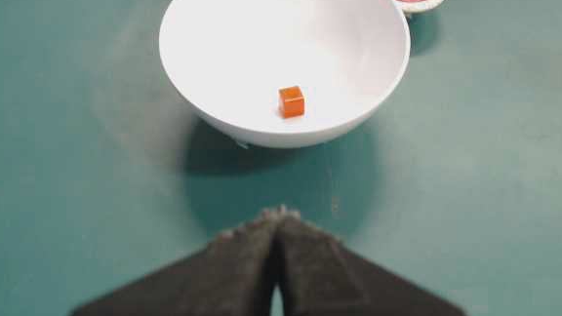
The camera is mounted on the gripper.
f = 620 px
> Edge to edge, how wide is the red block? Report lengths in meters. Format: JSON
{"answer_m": 0.013}
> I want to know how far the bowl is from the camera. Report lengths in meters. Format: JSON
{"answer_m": 0.344}
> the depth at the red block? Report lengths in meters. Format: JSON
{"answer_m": 0.319}
